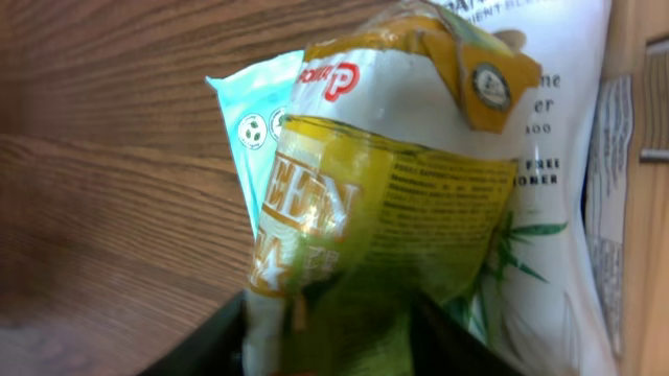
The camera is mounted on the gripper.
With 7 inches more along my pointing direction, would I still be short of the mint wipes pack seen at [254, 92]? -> No
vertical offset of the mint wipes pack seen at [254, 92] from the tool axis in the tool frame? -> 1.9 inches up
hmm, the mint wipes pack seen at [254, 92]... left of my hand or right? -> Left
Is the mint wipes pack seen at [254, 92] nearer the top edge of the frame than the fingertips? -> Yes
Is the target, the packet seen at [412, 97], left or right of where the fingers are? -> Right
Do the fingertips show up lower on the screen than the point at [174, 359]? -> No
